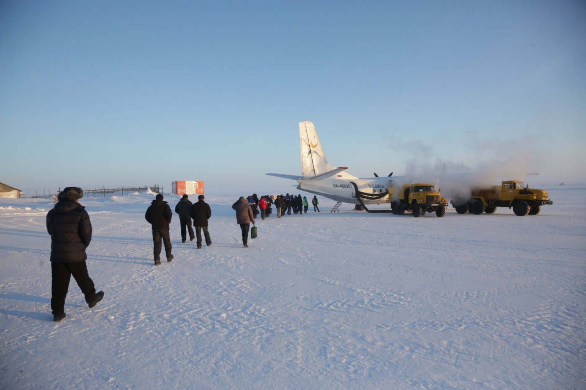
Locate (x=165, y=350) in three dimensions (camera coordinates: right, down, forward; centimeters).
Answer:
(-140, 170, 358)

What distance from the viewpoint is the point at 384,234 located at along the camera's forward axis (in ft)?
41.9

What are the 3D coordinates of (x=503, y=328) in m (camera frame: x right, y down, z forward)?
(2.57, 1.63, 3.98)

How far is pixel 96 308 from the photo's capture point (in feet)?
16.1

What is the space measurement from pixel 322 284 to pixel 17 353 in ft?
14.1

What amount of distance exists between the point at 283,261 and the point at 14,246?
9247 millimetres

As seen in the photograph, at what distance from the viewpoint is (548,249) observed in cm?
891

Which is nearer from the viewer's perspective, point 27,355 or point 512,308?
point 27,355

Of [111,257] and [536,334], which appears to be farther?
[111,257]

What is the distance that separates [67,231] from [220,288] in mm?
2542

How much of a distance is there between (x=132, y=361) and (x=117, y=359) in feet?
0.61

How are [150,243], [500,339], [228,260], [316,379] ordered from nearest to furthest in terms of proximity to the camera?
[316,379]
[500,339]
[228,260]
[150,243]

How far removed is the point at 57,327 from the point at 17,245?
356 inches

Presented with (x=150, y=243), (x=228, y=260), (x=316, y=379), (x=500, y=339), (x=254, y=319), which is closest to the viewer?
(x=316, y=379)

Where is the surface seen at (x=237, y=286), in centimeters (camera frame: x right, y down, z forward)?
(-101, 167, 595)

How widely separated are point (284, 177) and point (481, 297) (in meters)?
18.7

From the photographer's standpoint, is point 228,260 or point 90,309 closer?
point 90,309

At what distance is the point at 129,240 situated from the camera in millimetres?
12000

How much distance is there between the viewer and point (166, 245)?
7902 millimetres

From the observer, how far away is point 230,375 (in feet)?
10.1

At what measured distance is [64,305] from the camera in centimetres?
479

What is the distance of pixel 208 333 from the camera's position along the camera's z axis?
3.96 metres

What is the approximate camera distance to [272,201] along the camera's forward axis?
27.2 metres
